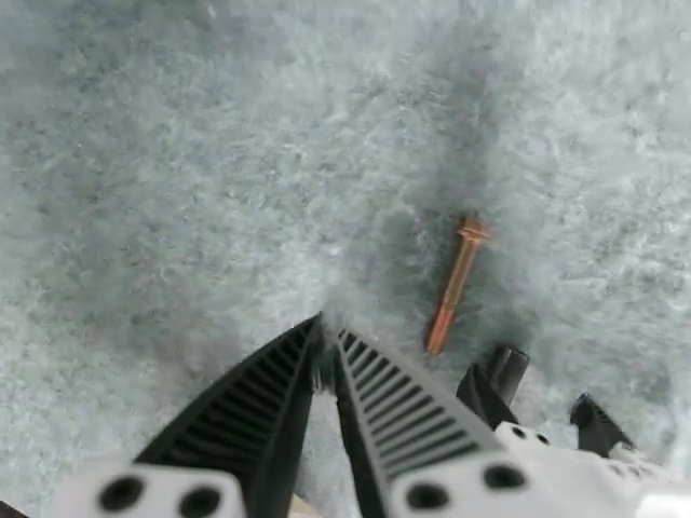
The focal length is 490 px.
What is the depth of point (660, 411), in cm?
27.3
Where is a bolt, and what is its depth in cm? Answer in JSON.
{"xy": [454, 283], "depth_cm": 25.1}
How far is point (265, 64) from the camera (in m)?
0.243
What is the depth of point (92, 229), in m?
0.246
